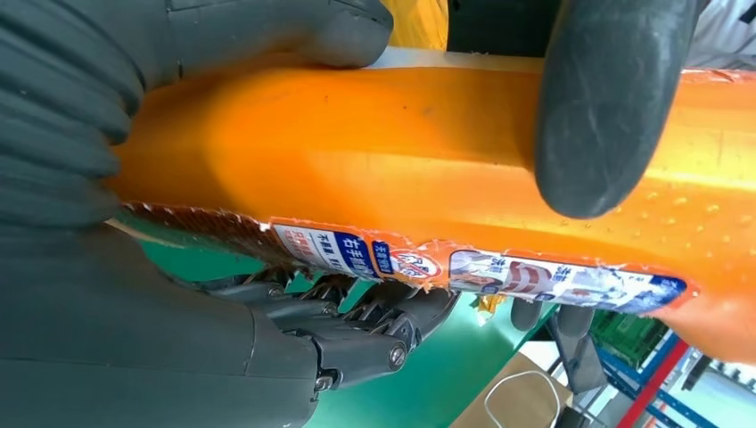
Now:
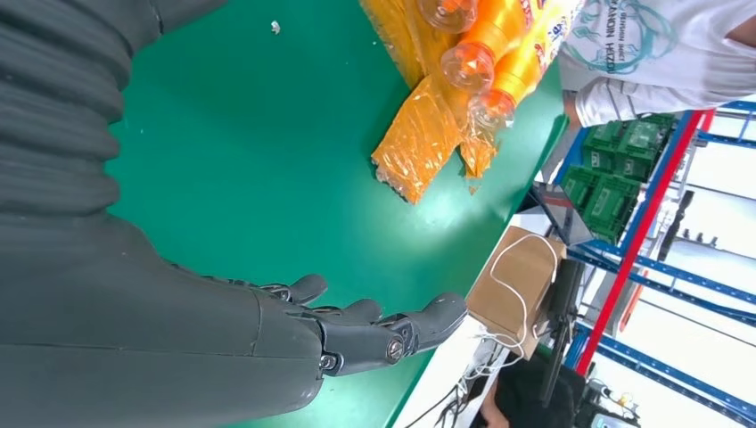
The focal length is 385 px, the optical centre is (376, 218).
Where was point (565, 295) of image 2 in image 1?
out of view
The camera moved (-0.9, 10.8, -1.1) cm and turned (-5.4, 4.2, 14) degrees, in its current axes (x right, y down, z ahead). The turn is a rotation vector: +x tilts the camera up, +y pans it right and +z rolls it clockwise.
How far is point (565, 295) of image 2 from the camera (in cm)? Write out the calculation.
Match in image 1: out of view, so can't triangulate
Depth by eye ≈ 70.4 cm
